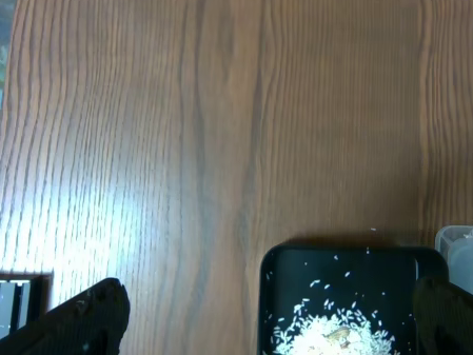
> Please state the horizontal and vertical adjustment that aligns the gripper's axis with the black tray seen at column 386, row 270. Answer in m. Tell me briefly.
You'd move 0.129 meters to the right and 0.184 meters down.
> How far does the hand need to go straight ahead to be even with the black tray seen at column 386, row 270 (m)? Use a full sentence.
The forward offset of the black tray seen at column 386, row 270 from the gripper's fingertips along the approach axis is 0.217 meters.
